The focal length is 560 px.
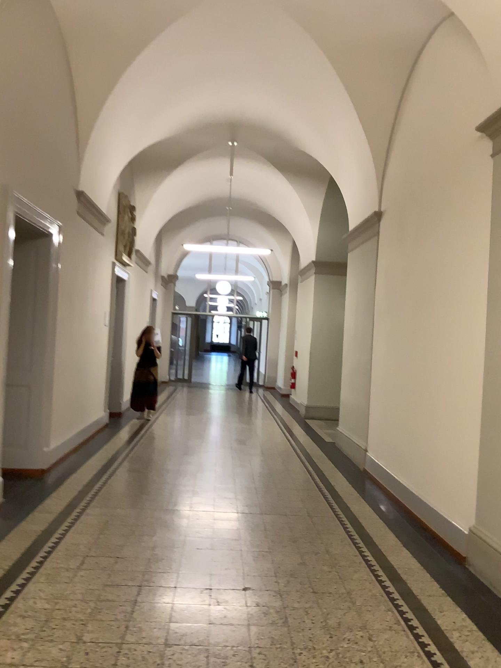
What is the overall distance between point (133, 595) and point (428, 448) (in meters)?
2.69

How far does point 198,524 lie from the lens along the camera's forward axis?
422 cm

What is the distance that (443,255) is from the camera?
4.55 m

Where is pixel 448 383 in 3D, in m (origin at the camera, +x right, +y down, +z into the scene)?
(1.53, 0.40, 4.32)

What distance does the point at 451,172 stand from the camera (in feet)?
14.5

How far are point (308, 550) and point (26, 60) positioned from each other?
14.3ft

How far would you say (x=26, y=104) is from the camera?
4.48 m

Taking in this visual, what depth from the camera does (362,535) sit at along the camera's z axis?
4.19 metres

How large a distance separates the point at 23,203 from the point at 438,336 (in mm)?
3577

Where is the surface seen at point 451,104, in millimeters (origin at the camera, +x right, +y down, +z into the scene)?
(1603, -1826, 4461)

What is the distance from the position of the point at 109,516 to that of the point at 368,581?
2.01 meters

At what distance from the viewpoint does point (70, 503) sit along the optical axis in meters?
4.50

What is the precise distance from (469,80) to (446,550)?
3476 mm

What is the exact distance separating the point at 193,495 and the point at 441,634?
8.40ft

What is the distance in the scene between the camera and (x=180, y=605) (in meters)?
2.98

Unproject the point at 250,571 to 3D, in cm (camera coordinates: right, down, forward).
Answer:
(-1, 149, 345)

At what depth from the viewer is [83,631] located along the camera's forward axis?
266 cm

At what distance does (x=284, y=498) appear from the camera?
4992mm
